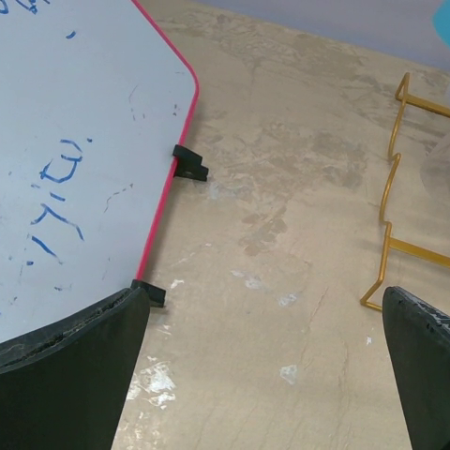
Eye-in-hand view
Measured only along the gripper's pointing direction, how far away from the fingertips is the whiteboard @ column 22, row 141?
About 152 millimeters.
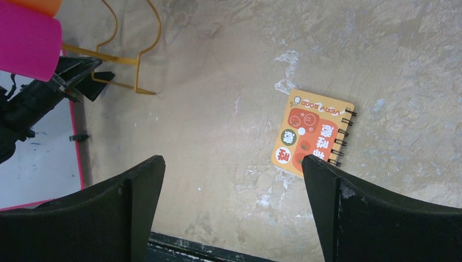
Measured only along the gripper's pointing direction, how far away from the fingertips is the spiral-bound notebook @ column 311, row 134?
About 102 millimeters.
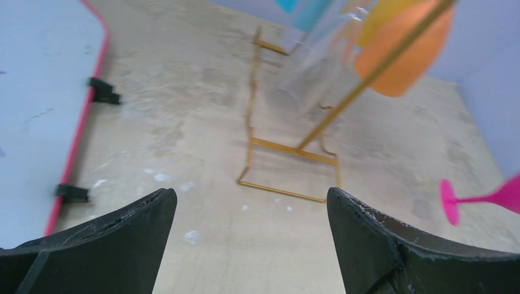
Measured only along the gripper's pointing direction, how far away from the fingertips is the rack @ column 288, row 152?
About 188 millimeters.
